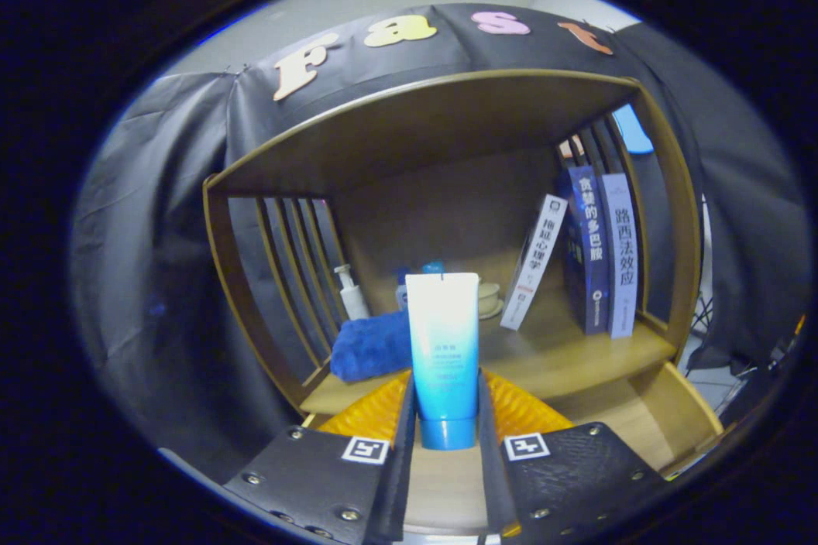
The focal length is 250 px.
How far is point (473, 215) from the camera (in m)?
0.530
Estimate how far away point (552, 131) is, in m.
0.354
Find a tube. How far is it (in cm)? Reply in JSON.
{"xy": [442, 351], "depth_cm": 11.6}
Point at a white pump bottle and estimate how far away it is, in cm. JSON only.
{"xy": [352, 294], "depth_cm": 49.2}
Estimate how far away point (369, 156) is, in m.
0.348
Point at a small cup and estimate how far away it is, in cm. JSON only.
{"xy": [488, 296], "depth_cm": 46.0}
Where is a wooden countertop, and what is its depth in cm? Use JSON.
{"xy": [565, 359], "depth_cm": 29.8}
